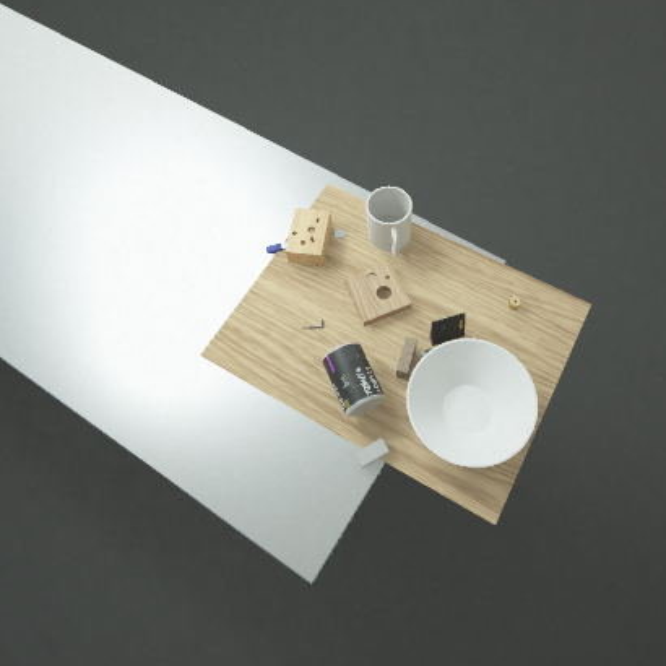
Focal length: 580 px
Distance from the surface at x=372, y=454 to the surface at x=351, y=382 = 12.4cm
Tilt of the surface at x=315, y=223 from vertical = 87 deg
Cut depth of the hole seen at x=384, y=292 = 1.9cm
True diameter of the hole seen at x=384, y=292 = 2.9cm
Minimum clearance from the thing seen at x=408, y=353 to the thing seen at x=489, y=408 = 2.4cm
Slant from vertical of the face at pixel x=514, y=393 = 45 deg
